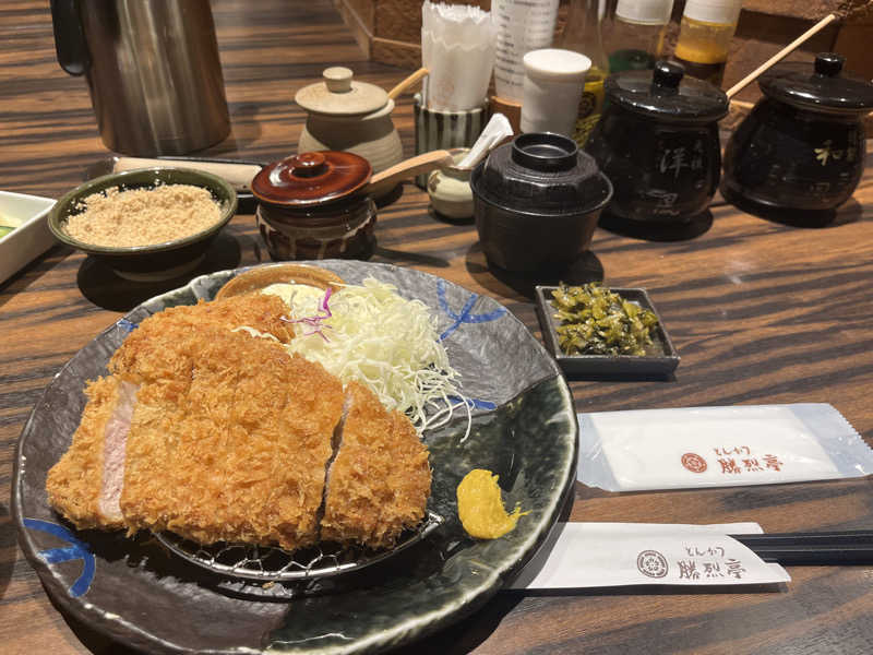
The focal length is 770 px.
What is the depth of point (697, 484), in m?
0.40
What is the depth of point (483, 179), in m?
0.52
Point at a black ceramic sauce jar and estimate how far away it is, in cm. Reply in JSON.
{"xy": [659, 144], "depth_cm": 55.1}
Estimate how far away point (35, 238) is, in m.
0.53
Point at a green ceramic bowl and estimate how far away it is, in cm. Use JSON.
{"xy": [146, 254], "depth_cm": 48.6}
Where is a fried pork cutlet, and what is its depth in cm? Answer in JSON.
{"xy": [237, 440], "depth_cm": 36.8}
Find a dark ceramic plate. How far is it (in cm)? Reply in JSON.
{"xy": [605, 362], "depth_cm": 46.0}
